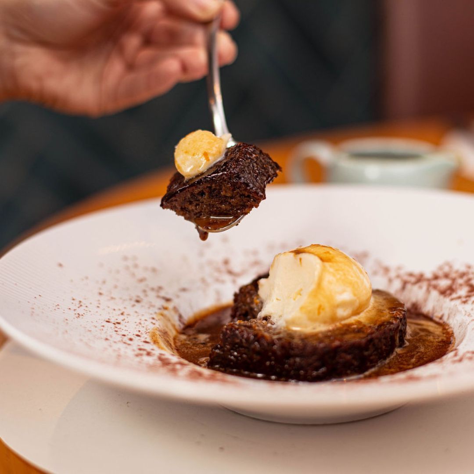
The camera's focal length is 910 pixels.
Is the scoop of vanilla ice cream at <313, 288>'s width under 7 cm? Answer: yes
Okay, and how long is the small dollop of ice cream on spoon at <199, 152>, in centimetres? Just the number. Answer: 2.5
Distance, the scoop of vanilla ice cream at <313, 288> to the small dollop of ice cream on spoon at <199, 152>, in centimetres? Just the number. Answer: 7.2
